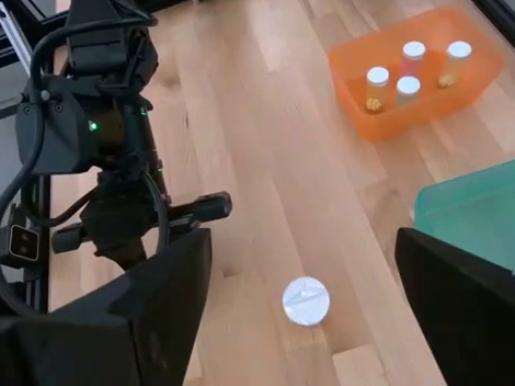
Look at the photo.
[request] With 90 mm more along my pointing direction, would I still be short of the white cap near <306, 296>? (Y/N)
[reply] Y
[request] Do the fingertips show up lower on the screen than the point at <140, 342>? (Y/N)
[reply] N
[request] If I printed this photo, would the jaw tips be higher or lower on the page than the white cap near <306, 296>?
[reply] Higher
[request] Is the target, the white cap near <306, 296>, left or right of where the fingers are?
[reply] Right
